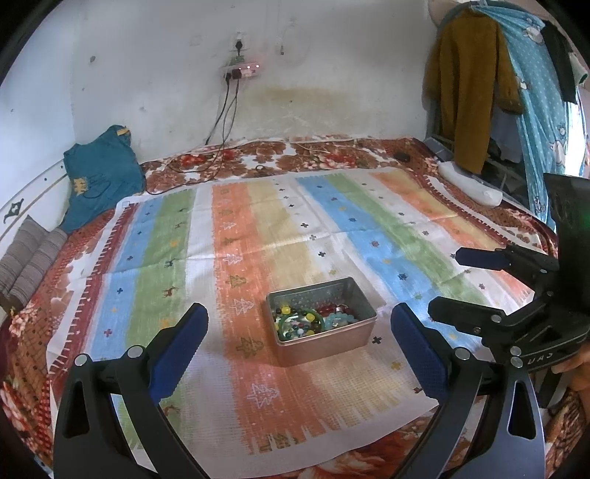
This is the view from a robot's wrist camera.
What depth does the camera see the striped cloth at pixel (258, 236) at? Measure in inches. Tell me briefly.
It's about 21.4 inches away.
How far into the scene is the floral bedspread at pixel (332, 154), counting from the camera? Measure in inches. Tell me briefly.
It's roughly 40.2 inches from the lens.
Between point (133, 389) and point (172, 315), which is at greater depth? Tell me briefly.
point (172, 315)
